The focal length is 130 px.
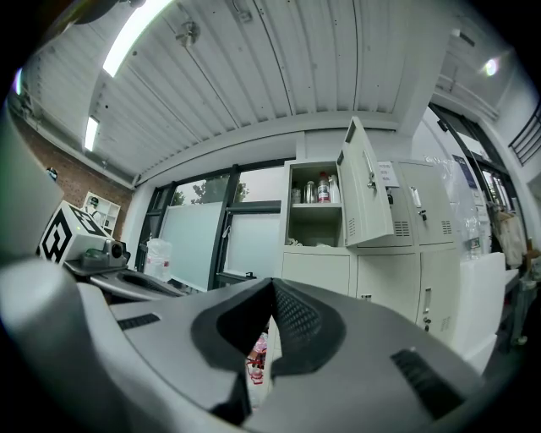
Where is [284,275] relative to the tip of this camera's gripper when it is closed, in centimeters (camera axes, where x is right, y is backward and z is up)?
(5.2, -38.2, -18.2)

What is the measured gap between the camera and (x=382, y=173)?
48.5cm

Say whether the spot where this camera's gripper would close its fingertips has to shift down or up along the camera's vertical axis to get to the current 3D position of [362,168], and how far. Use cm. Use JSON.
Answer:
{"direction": "up", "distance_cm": 21.1}

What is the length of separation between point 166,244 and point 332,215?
5.422ft

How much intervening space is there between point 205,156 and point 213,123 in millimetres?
495

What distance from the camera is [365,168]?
0.33m

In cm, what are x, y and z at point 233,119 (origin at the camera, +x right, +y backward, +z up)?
(-51.5, -139.5, 127.0)

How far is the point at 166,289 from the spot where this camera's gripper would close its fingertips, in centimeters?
12.0

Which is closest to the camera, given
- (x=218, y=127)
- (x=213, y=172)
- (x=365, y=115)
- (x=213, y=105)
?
(x=365, y=115)

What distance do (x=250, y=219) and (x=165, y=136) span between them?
6.734ft

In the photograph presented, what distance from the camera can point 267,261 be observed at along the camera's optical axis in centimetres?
128.9

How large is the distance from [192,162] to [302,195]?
206.5 cm

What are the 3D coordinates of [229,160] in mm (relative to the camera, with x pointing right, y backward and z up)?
(-659, -1781, 855)

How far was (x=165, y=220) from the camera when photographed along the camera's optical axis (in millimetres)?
2172

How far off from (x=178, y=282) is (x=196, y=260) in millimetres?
636

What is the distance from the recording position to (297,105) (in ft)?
3.85

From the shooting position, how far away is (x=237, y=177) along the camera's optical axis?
183.1cm

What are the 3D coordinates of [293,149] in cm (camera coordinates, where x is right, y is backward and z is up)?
(25.8, -149.3, 85.4)

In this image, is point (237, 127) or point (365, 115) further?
point (237, 127)

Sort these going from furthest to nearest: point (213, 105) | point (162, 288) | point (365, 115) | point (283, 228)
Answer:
point (213, 105) → point (365, 115) → point (283, 228) → point (162, 288)

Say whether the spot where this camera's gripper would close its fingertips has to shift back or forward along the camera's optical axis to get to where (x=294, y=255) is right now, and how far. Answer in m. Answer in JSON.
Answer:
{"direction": "forward", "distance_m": 0.397}

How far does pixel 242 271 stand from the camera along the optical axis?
1356mm

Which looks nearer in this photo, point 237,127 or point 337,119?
point 337,119

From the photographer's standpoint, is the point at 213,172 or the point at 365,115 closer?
the point at 365,115

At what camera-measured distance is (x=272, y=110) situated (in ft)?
4.15

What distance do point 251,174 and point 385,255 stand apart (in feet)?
5.79

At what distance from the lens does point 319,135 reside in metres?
1.25
